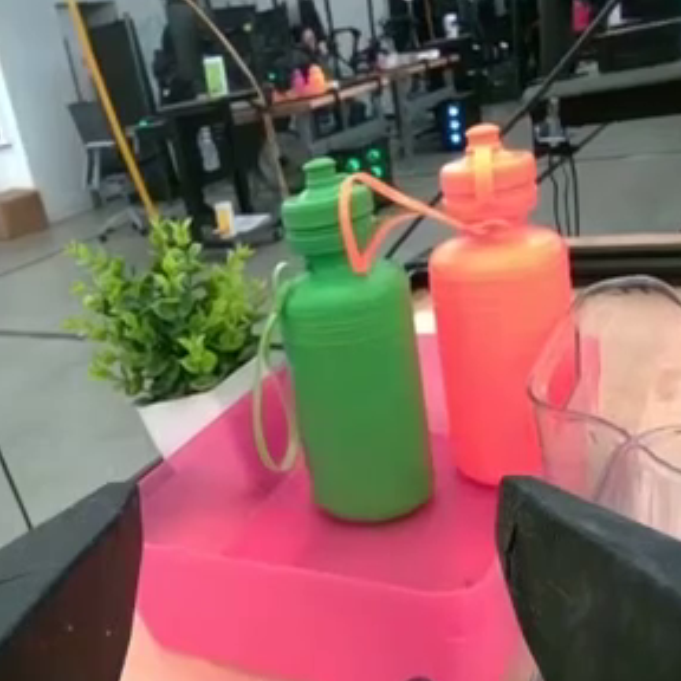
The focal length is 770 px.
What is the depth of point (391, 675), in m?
0.298
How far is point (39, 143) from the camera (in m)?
5.978
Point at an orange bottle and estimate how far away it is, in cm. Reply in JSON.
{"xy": [500, 268], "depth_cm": 38.5}
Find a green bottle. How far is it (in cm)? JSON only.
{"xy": [346, 310], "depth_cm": 38.3}
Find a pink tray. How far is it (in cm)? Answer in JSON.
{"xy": [336, 606], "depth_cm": 29.4}
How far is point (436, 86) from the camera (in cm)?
521.3
